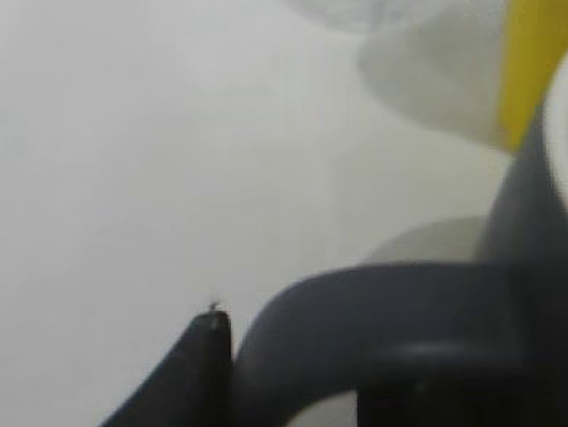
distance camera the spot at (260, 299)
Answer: about 16.1 centimetres
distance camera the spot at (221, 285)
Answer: about 16.5 centimetres
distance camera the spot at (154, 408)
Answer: about 8.5 centimetres
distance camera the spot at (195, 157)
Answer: about 19.6 centimetres
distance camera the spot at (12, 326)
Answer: about 16.1 centimetres
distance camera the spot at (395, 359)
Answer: about 8.5 centimetres
